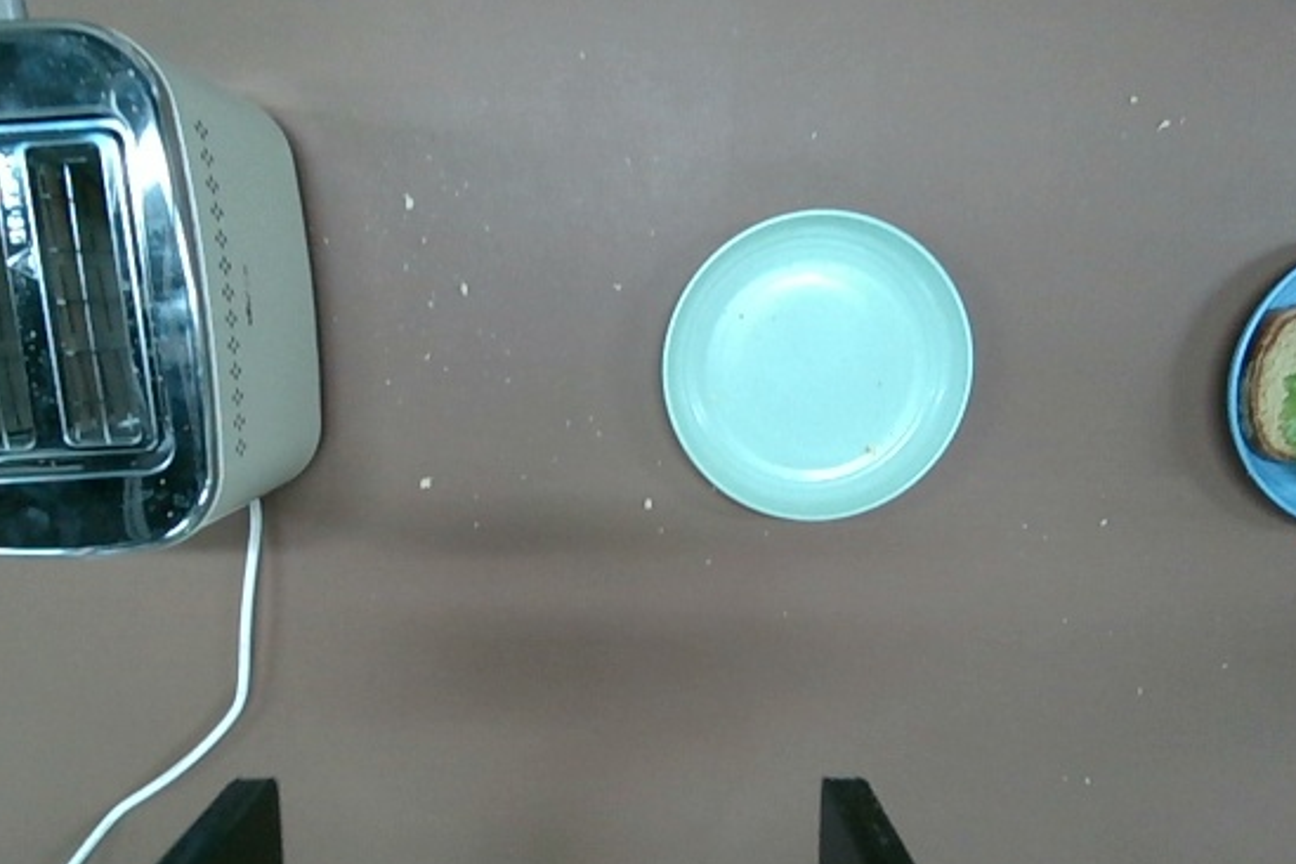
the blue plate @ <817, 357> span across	0.197 meters
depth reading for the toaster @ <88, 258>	0.443 meters
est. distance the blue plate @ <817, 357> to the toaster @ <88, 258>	0.420 meters
